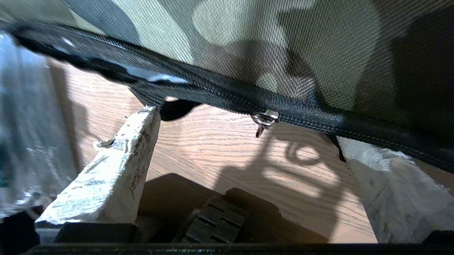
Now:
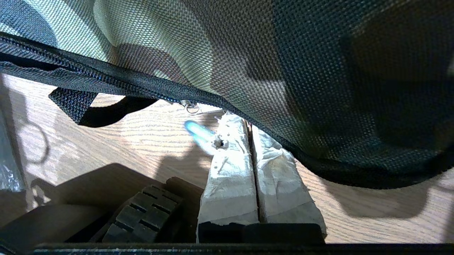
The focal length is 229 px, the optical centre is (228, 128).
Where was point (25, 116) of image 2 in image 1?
[86, 128]
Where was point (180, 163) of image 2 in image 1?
[241, 174]
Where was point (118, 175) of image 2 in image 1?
[175, 185]
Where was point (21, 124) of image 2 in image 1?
[82, 136]
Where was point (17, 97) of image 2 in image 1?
[79, 110]
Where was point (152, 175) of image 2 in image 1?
[211, 186]
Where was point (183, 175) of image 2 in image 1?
[244, 186]
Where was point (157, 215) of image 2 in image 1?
[227, 230]
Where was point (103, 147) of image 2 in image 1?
[160, 157]
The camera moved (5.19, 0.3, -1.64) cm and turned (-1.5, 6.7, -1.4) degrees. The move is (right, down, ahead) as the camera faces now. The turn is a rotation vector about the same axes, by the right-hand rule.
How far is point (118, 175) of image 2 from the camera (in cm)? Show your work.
Match in image 1: (175, 185)
Lens distortion: small
With the camera's turn undone = (175, 185) rotated by (1.5, -6.7, 1.4) degrees = (145, 179)
Shift in x = 145 - 118 = 27 px
Pixels from centre = 145 - 228 = -83 px
Depth = (focal length * move right - pixels from centre * move ahead) / shift = (229 * 5.19 - (-83) * (-1.64)) / 27 = (1188.51 - 136.12) / 27 = 1052.39 / 27 = 39.0 cm
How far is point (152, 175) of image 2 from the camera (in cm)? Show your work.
Match in image 1: (211, 186)
Lens distortion: small
With the camera's turn undone = (211, 186) rotated by (1.5, -6.7, 1.4) degrees = (183, 180)
Shift in x = 183 - 152 = 31 px
Pixels from centre = 183 - 228 = -45 px
Depth = (focal length * move right - pixels from centre * move ahead) / shift = (229 * 5.19 - (-45) * (-1.64)) / 31 = (1188.51 - 73.8) / 31 = 1114.71 / 31 = 36.0 cm
